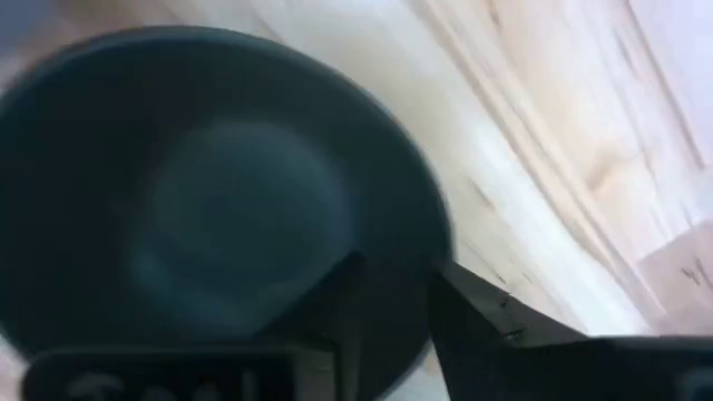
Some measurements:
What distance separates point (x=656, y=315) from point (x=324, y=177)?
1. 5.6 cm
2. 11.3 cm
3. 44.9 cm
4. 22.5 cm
4.
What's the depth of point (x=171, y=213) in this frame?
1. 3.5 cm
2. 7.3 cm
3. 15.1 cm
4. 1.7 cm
3.
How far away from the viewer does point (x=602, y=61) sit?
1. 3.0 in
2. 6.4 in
2.
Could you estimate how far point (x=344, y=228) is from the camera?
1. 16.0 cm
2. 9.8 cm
1.
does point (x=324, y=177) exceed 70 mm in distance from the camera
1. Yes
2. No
1.
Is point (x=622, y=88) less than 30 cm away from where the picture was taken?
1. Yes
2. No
1.
